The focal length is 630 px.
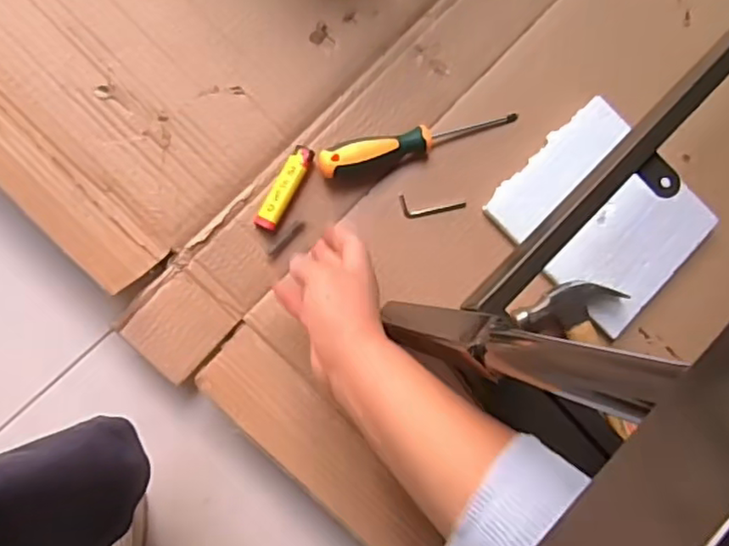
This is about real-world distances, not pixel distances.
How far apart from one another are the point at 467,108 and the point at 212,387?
1.117 ft

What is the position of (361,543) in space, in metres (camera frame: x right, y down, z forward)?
(-0.002, 0.221, 0.521)

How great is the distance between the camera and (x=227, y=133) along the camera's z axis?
1.766 ft

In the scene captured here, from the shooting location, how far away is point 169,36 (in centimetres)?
53.1

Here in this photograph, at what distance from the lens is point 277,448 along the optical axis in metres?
0.521

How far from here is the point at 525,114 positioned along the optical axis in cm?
59.4

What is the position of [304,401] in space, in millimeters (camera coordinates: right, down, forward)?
(-53, 112, 552)

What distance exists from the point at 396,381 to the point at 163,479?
28.6 centimetres

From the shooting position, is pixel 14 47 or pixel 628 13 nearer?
pixel 14 47

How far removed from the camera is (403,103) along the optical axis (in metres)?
0.573

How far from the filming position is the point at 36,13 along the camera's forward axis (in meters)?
0.507

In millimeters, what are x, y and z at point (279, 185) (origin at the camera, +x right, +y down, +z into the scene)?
(-74, -77, 540)

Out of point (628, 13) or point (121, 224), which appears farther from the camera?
point (628, 13)

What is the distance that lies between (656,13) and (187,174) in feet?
1.600

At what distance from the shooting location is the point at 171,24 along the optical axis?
0.532m

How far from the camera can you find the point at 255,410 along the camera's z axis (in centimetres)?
52.4

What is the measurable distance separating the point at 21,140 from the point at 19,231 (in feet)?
0.261

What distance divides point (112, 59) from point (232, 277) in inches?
8.32

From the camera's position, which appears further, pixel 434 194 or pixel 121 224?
pixel 434 194

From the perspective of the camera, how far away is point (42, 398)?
1.702ft

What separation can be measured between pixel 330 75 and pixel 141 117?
17.0 centimetres
